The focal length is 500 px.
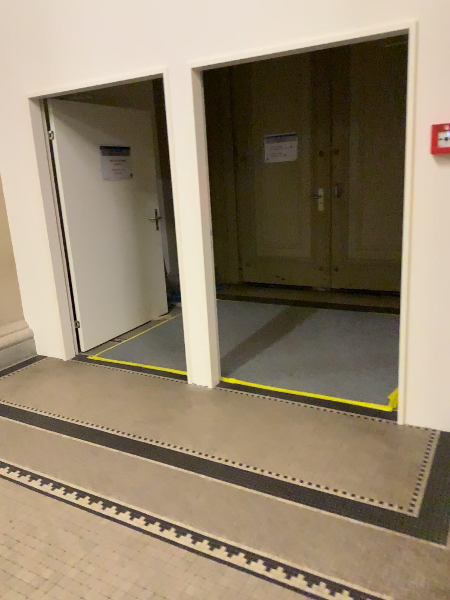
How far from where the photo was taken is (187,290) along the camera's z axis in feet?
10.6

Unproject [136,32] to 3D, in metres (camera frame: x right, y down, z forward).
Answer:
(-0.54, -1.59, 3.03)

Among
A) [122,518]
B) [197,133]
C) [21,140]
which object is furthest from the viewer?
[21,140]

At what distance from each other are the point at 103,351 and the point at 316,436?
6.97 ft

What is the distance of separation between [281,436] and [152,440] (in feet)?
2.30

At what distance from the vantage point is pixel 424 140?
2.35m

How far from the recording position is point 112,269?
443 cm

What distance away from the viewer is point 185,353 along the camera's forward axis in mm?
3348

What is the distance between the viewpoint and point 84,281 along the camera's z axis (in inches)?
163

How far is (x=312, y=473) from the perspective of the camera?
2.33 metres

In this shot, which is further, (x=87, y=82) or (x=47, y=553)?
(x=87, y=82)

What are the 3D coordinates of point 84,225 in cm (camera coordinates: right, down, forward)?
(-115, -56, 409)

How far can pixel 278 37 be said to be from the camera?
2598 millimetres

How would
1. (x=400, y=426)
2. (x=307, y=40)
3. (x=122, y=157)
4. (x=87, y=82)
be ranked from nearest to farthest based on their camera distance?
(x=307, y=40) → (x=400, y=426) → (x=87, y=82) → (x=122, y=157)

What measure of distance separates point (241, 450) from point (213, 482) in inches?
11.6

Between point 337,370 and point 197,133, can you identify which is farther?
point 337,370

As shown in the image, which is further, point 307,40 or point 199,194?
point 199,194

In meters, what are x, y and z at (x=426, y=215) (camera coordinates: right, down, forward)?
(0.98, -0.38, 2.41)

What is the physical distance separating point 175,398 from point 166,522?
119 centimetres

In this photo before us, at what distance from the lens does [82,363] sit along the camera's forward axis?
3.93 meters

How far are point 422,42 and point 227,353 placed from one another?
2458 millimetres

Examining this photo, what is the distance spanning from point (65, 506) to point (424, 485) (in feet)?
5.24

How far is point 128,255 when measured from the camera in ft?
15.1
